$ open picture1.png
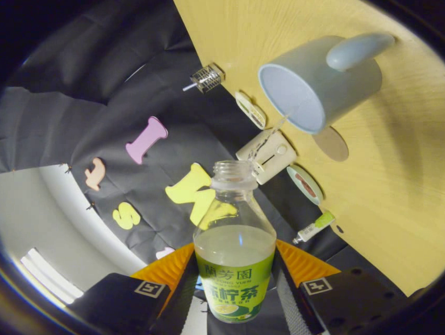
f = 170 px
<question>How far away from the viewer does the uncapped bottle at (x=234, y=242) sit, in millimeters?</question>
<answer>approximately 97 millimetres</answer>
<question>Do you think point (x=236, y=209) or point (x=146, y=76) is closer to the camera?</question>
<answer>point (x=236, y=209)</answer>
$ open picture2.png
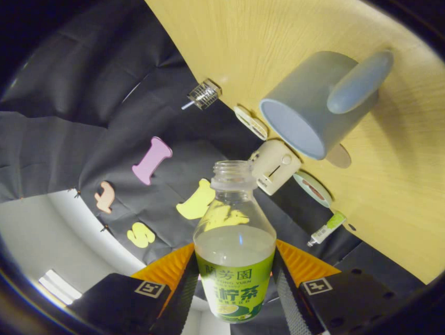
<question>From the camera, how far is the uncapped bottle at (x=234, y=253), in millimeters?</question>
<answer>approximately 93 millimetres</answer>
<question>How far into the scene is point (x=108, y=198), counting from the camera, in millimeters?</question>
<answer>approximately 1021 millimetres</answer>
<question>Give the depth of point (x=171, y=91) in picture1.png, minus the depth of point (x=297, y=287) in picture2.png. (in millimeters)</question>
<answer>724 millimetres</answer>
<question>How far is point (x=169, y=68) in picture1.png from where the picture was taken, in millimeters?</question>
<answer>approximately 751 millimetres</answer>
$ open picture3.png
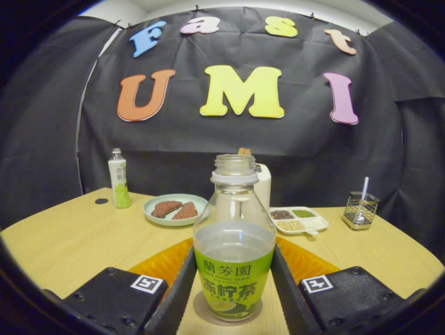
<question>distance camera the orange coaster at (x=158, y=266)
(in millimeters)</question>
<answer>approximately 90 millimetres</answer>
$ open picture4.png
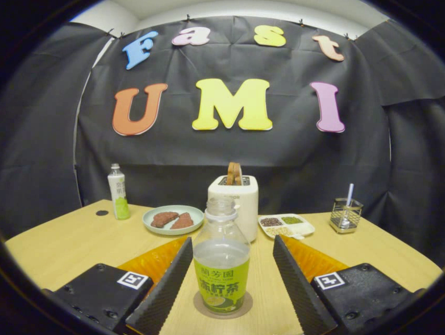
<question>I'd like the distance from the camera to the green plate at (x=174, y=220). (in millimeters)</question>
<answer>approximately 521 millimetres</answer>
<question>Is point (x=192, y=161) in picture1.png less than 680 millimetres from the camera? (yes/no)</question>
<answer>no</answer>
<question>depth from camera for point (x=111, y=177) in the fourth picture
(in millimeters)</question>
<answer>approximately 478 millimetres</answer>
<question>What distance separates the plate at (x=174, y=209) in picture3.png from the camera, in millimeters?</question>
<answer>approximately 489 millimetres</answer>
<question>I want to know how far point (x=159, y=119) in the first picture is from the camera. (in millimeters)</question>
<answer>approximately 831 millimetres</answer>
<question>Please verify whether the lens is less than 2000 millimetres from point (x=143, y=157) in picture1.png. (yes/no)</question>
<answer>yes</answer>
